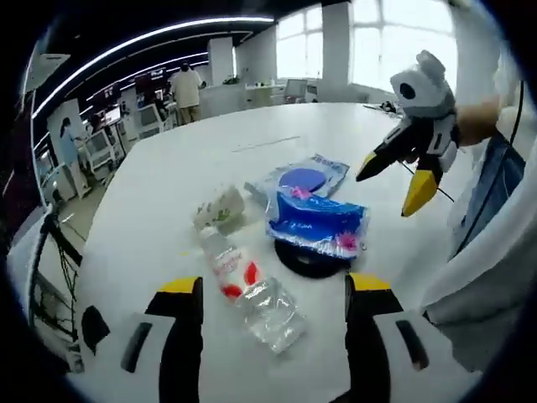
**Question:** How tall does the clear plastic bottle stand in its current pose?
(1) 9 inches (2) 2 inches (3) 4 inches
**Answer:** (2) 2 inches

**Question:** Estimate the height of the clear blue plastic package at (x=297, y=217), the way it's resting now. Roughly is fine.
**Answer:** 2 inches

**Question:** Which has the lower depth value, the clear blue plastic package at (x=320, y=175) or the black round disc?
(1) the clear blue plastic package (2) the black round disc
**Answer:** (2) the black round disc

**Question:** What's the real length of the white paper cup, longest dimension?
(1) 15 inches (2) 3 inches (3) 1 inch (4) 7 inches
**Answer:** (2) 3 inches

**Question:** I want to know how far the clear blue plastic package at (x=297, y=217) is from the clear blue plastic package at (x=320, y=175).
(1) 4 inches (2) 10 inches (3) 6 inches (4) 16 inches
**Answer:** (3) 6 inches

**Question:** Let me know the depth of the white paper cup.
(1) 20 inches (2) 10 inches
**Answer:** (2) 10 inches

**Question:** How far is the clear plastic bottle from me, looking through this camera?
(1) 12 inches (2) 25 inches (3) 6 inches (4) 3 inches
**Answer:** (3) 6 inches

